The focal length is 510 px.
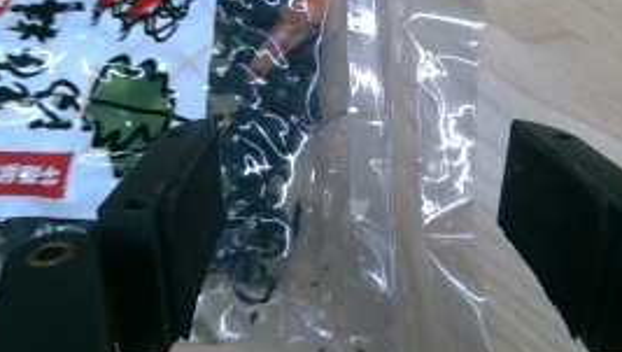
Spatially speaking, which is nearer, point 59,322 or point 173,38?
point 59,322

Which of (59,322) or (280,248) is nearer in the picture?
(59,322)

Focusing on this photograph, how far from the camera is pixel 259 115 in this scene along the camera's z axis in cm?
13.7

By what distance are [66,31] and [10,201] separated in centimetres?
5.0

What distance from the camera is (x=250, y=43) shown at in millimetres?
141

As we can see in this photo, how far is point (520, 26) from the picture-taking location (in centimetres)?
15.2

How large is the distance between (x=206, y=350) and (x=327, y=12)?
0.102 meters

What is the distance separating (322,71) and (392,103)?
0.075ft

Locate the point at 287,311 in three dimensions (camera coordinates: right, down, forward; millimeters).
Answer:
(-6, 36, 138)

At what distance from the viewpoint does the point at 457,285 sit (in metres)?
0.137

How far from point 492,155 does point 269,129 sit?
6.4 centimetres

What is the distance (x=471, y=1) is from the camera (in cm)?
15.4

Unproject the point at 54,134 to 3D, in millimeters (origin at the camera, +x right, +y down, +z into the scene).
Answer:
(-69, -11, 137)

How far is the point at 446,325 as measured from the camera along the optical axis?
13.5cm

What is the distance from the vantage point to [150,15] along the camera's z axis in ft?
0.467

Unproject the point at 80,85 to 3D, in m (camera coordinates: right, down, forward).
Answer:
(-0.064, -0.025, 0.139)

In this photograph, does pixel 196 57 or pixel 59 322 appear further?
pixel 196 57

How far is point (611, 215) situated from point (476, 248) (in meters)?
0.071

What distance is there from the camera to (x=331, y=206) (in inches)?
5.66

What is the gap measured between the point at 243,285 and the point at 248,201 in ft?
0.075

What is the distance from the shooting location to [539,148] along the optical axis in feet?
0.284
